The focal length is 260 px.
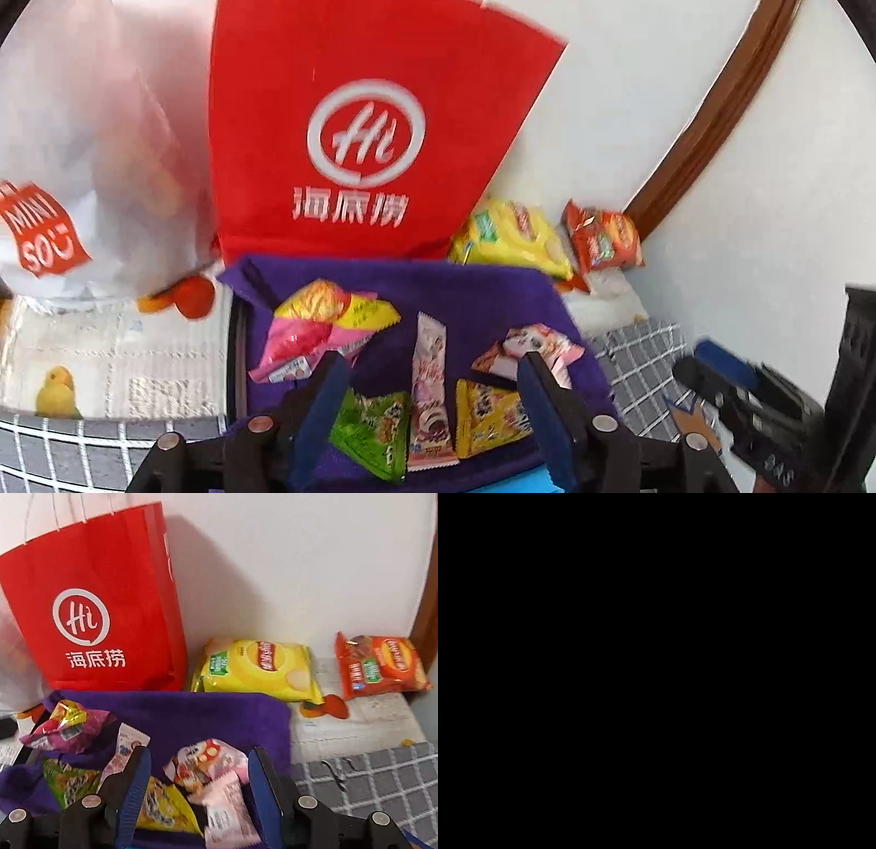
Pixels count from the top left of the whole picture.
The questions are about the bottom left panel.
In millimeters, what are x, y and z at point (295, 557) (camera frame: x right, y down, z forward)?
(116, -172, 348)

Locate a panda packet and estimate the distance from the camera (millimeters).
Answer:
[203,758], 234 millimeters

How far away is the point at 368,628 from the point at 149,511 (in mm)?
413

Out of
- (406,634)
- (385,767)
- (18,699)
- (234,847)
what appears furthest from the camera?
(406,634)

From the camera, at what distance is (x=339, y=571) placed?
359 mm

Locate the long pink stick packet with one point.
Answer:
(124, 754)

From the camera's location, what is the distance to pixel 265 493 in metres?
0.288

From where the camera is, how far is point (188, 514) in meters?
0.306

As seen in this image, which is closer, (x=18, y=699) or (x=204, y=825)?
(x=204, y=825)

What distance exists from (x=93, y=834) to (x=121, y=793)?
20mm

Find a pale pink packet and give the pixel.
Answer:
(230, 814)

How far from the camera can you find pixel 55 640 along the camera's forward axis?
1.000 ft

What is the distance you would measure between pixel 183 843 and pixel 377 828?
0.695ft

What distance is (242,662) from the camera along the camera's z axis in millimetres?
374

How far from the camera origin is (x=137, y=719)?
343mm

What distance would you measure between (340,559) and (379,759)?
29.6cm

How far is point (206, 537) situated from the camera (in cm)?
32.9

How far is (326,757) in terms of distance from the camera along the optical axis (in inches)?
11.30

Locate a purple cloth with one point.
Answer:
(215,713)

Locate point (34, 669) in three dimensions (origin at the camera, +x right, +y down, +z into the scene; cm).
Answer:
(-31.2, -0.9, 35.6)

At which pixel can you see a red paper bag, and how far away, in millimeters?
(95, 613), 281 millimeters

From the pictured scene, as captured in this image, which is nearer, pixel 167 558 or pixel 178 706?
pixel 167 558
